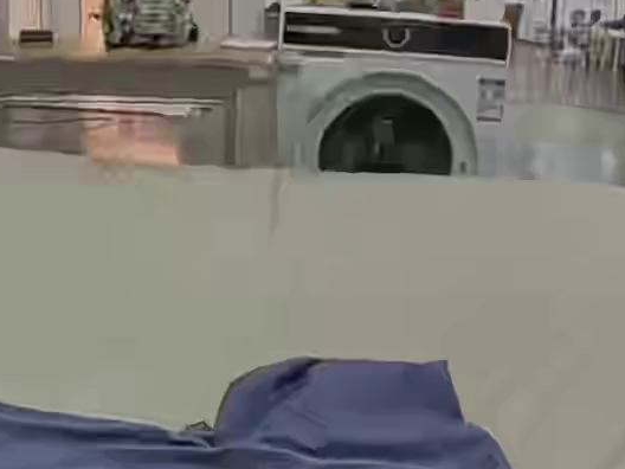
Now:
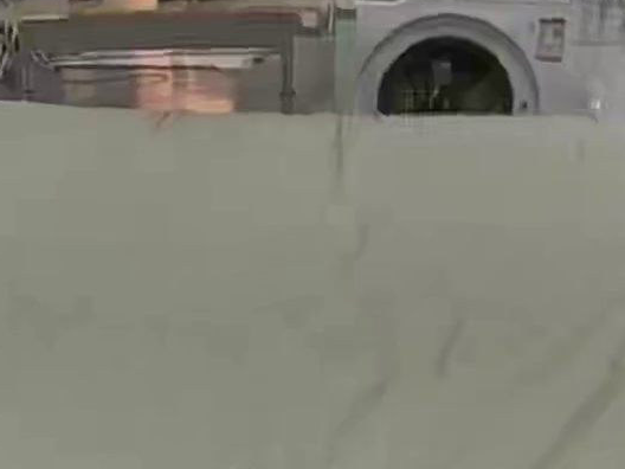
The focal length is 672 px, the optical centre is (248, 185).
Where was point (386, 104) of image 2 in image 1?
[326, 160]
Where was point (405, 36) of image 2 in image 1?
[348, 93]
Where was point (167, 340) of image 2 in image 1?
[99, 386]
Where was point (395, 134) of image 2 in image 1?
[332, 190]
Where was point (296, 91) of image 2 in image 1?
[239, 143]
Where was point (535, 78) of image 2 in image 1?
[475, 139]
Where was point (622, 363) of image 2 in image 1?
[542, 418]
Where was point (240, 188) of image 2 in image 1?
[178, 239]
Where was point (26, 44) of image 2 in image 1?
out of view
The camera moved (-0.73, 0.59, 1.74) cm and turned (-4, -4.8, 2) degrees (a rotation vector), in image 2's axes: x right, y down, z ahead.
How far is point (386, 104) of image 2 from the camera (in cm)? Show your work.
In image 1: (326, 160)
Lens distortion: small
Without the rotation = (326, 160) rotated by (4, 4.8, -2) degrees = (383, 108)
Shift in y = 108 - 104 = 4 px, too small to triangulate
Depth by eye: about 170.3 cm
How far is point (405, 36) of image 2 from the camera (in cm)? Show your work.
In image 1: (348, 93)
Lens distortion: small
Without the rotation = (348, 93) rotated by (4, 4.8, -2) degrees = (404, 38)
Shift in y = 38 - 36 = 2 px, too small to triangulate
Depth by eye: about 159.9 cm
